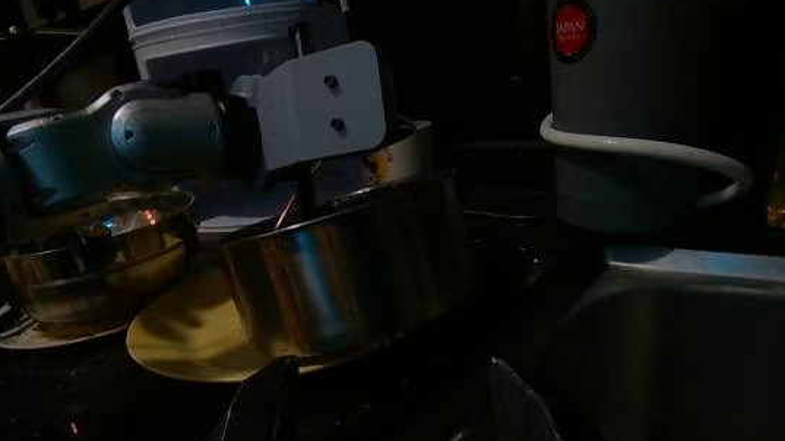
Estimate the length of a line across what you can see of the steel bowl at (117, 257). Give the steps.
True size: about 14.2 cm
Endpoints: (19, 306), (192, 220)
Size in the image = sqrt((192 - 19)^2 + (306 - 220)^2) = 193 px
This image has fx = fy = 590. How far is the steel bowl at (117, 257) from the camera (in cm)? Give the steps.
Depth = focal length * true size / size in the image = 590 * 14.2 / 193 = 43.4 cm
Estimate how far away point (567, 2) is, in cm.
42.8
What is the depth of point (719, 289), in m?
0.418
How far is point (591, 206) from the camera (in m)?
0.478
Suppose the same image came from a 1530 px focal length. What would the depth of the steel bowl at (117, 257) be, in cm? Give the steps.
Depth = focal length * true size / size in the image = 1530 * 14.2 / 193 = 112.6 cm
